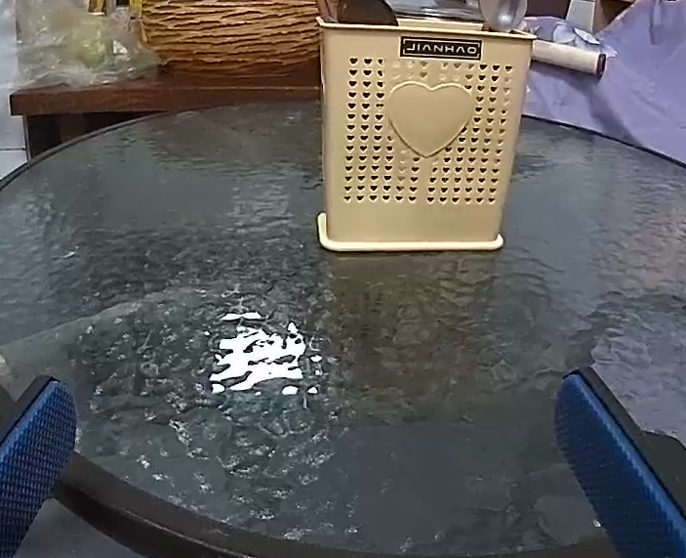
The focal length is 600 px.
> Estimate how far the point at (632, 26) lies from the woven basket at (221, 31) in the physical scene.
882 mm
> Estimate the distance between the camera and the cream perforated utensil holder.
380 mm
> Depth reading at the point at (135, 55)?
935 mm
